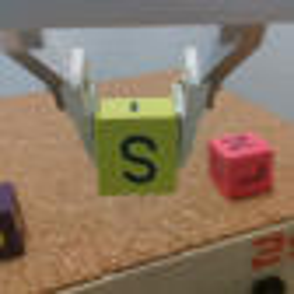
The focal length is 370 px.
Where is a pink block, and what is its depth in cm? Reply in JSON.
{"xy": [239, 166], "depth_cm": 25.1}
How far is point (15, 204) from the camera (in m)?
0.24
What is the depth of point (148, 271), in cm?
22.0
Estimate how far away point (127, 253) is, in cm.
22.5
